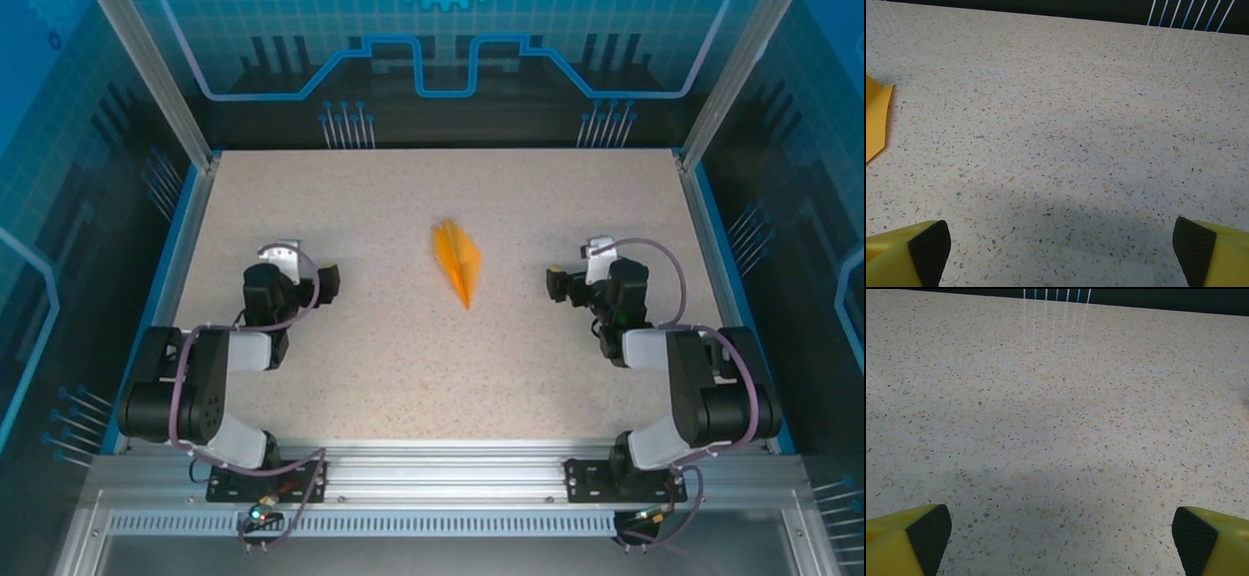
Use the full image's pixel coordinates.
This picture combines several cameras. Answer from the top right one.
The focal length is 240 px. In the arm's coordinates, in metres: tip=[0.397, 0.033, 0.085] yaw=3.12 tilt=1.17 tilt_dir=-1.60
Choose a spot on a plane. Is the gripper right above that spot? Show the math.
Plane: at (875, 120)
Going straight down, the gripper lands at: (1059, 276)
Gap right in the image ≈ -0.187 m
Gap up in the image ≈ 0.139 m
Image right, in the arm's axes = (cos(yaw), sin(yaw)) = (cos(3.12), sin(3.12)) = (-1.000, 0.022)
Image up, in the arm's axes = (-sin(yaw), cos(yaw)) = (-0.022, -1.000)
Move = gap right × image right + gap up × image up = -0.187 × (-1.000, 0.022) + 0.139 × (-0.022, -1.000) = (0.184, -0.143) m
New position = tip + move = (0.397, 0.033) + (0.184, -0.143) = (0.581, -0.110) m
Distance to move = √(0.184² + (-0.143)²) = 0.233 m
Lined up (within 0.02 m)? 0.233 ≥ 0.02, so no
